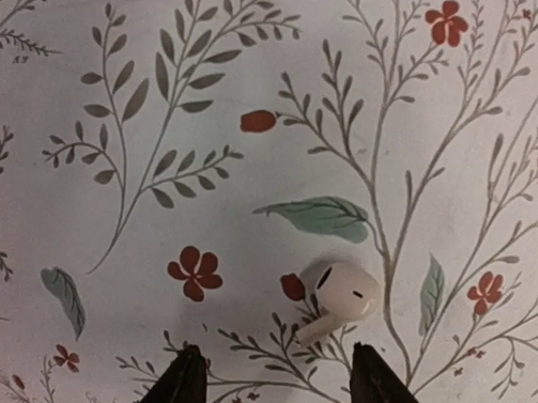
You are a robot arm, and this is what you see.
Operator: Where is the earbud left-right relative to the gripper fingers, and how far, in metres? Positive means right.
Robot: 0.019
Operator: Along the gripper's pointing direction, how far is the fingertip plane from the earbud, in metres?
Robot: 0.015
